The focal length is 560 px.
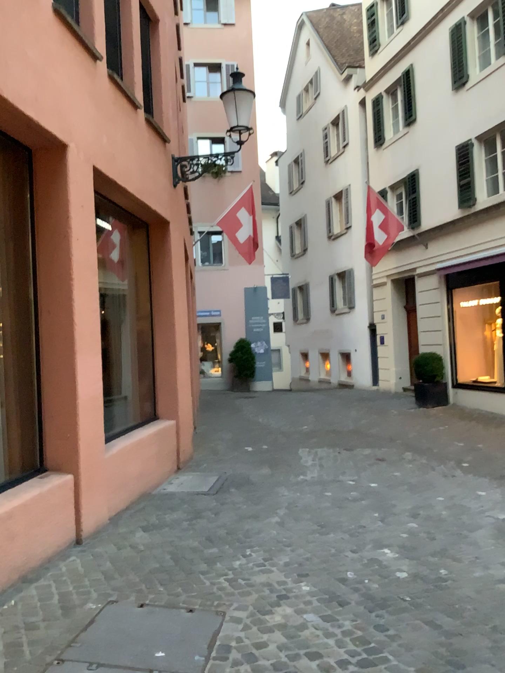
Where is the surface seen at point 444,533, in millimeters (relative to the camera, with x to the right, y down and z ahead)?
(1595, 1690, 4660)

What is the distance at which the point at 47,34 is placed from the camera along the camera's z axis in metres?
4.27

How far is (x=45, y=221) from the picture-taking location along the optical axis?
4547 mm

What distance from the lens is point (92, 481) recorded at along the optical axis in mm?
4641

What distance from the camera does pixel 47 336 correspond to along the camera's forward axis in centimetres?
452

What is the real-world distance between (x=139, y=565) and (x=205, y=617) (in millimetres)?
896

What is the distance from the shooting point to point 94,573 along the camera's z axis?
3744 millimetres

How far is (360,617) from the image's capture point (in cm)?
320

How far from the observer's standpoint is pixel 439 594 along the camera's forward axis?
11.6 ft

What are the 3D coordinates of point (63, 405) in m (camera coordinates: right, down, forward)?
(-1.49, 0.60, 4.47)

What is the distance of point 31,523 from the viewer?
12.1 feet

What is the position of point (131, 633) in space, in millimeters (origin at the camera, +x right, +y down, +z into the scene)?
(-628, 1595, 2955)

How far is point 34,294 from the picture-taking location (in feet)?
15.2

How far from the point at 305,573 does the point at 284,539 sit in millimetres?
662
